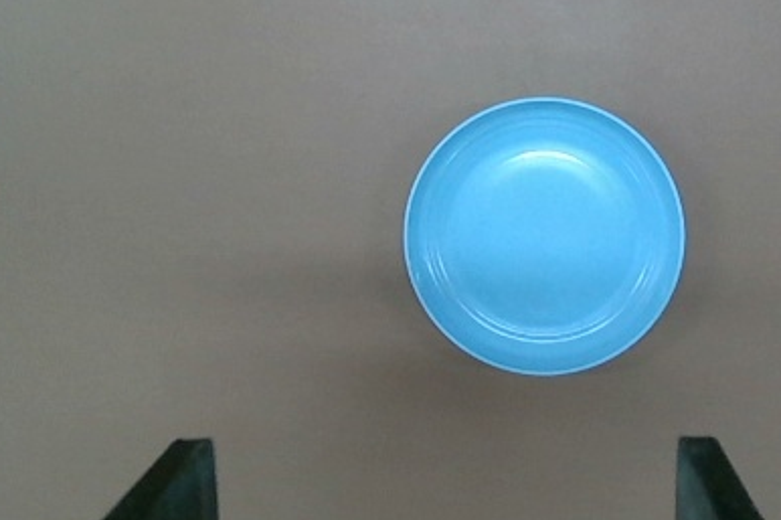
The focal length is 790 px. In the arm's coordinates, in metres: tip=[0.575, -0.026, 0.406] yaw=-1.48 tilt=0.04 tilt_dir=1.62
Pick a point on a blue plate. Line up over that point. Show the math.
Blue plate: at (543, 211)
Going straight down, the gripper lands at: (509, 196)
Offset right in the picture ≈ 0.024 m
Offset up in the picture ≈ -0.011 m
Picture right, in the arm's axes = (cos(yaw), sin(yaw)) = (cos(-1.48), sin(-1.48)) = (0.091, -0.996)
Picture up, in the arm's axes = (-sin(yaw), cos(yaw)) = (0.996, 0.091)
Move = offset right * picture right + offset up * picture up = 0.024 * (0.091, -0.996) + (-0.011) * (0.996, 0.091) = (-0.009, -0.025) m
New position = tip + move = (0.575, -0.026) + (-0.009, -0.025) = (0.566, -0.051) m
Distance to move = sqrt((-0.009)^2 + (-0.025)^2) = 0.027 m
Lined up already (within 0.02 m)? 0.027 >= 0.02, so no
